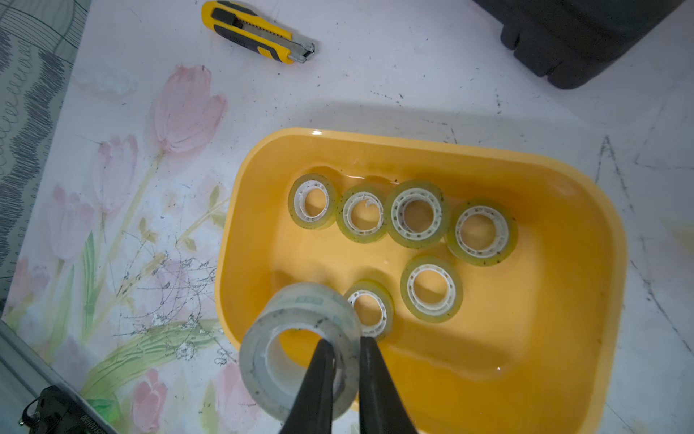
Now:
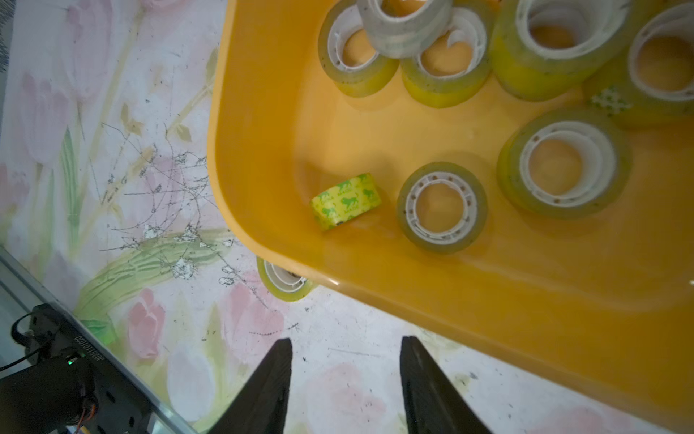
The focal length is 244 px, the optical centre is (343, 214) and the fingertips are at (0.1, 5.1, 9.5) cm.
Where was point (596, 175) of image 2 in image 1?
[449, 296]
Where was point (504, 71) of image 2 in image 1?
[393, 233]
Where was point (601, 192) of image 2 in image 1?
[450, 308]
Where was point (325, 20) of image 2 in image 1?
[292, 186]
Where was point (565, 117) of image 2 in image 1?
[428, 261]
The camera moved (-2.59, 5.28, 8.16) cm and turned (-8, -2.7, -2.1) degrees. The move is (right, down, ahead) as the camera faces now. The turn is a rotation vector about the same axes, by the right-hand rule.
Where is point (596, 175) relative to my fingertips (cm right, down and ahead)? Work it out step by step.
Match in image 1: (449, 296)
Lens distortion: small
Without the rotation = (449, 296) rotated by (8, 2.7, 2.1) degrees = (456, 265)
Disparity in x = 456 - 596 = -140 px
Pixels from centre = 456 - 343 = 113 px
Depth = (focal length * move right - pixels from centre * move ahead) / disparity = (244 * (-2.59) - 113 * 8.16) / (-140) = (-631.96 - 922.08) / (-140) = -1554.04 / (-140) = 11.1 cm
Right of the camera ≈ 11.6 cm
Down from the camera ≈ -1.6 cm
Offset = (right, down, depth) - fingertips = (11.6, -1.6, 11.1) - (0.1, 5.1, 9.5) = (11.5, -6.7, 1.6) cm
Between the fingers? no
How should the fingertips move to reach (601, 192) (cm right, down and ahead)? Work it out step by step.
Match in image 1: (450, 308)
Lens distortion: small
Without the rotation = (450, 308) rotated by (8, 2.7, 2.1) degrees = (456, 276)
Disparity in x = 456 - 601 = -145 px
Pixels from centre = 456 - 343 = 113 px
Depth = (focal length * move right - pixels from centre * move ahead) / disparity = (244 * (-2.59) - 113 * 8.16) / (-145) = (-631.96 - 922.08) / (-145) = -1554.04 / (-145) = 10.7 cm
Right of the camera = (x - centre x) * depth / focal length = (601 - 343) * 10.7 / 244 = 11.3 cm
Down from the camera = (y - centre y) * depth / focal length = (192 - 214) * 10.7 / 244 = -1.0 cm
Offset = (right, down, depth) - fingertips = (11.3, -1.0, 10.7) - (0.1, 5.1, 9.5) = (11.2, -6.1, 1.2) cm
Between the fingers? no
